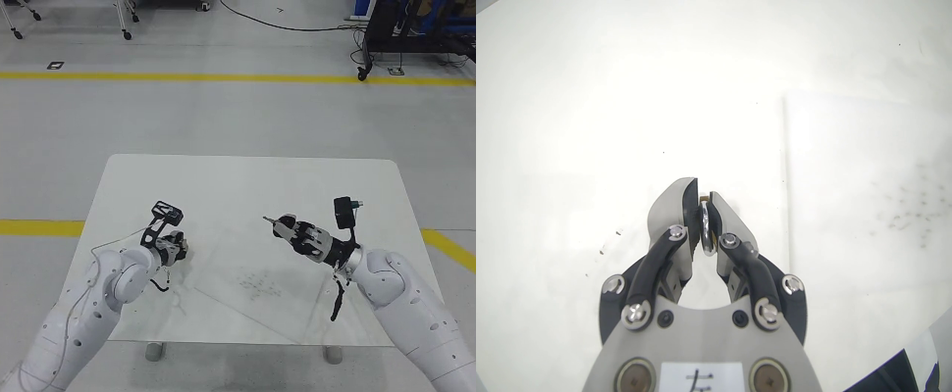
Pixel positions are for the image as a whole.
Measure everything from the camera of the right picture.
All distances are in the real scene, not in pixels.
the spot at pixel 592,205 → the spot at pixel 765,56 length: 23.4cm
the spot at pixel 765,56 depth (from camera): 18.2cm
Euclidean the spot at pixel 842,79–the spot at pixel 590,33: 28.0cm
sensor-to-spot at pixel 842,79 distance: 18.3cm
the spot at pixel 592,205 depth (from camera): 16.9cm
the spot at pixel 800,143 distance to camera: 17.7cm
